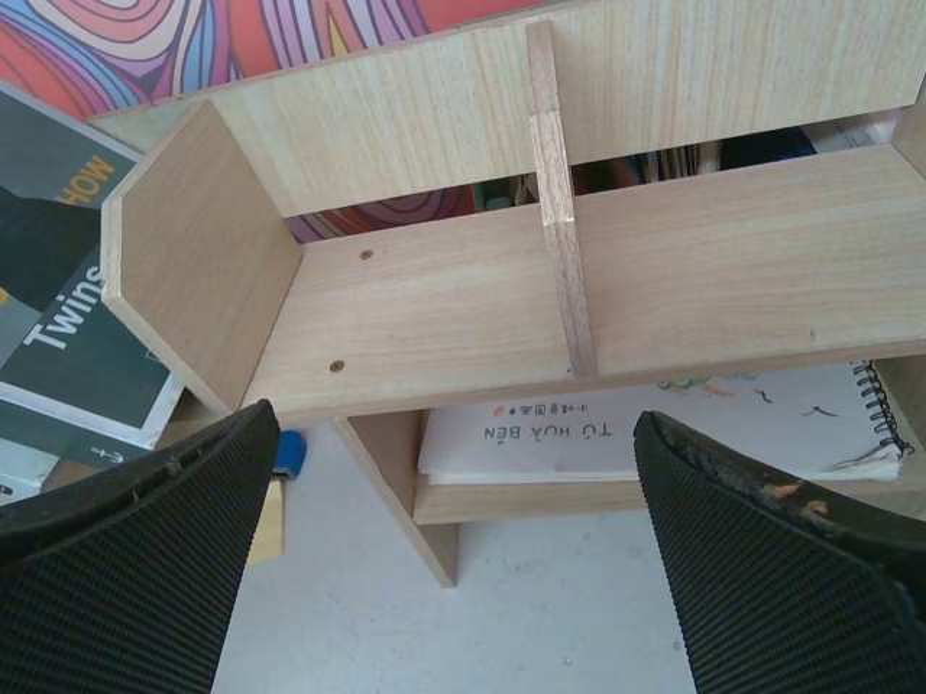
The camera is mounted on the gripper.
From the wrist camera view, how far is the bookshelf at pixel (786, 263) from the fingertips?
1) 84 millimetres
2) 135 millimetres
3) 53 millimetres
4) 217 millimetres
4)
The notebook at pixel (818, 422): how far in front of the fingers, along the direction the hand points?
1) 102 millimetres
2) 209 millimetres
1)
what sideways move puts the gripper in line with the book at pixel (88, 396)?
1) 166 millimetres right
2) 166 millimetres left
2)
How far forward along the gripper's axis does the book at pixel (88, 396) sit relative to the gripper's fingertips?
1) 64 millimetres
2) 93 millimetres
1)
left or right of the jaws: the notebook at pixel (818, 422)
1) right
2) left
1)
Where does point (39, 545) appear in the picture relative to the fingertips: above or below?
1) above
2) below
2)
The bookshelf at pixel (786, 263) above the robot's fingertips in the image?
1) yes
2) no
1)
